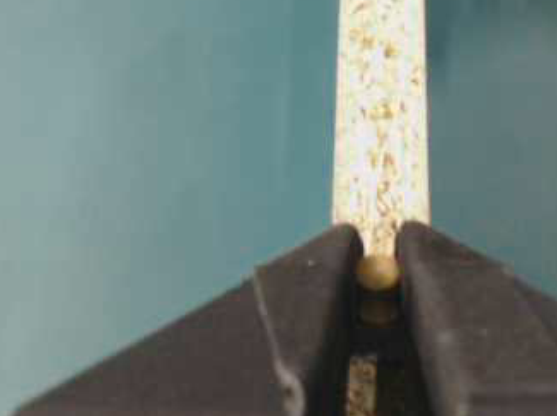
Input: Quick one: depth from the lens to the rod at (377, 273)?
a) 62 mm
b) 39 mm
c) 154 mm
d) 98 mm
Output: c)
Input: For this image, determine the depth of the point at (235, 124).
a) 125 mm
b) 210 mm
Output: b)
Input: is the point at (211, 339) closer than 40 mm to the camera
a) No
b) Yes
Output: a)
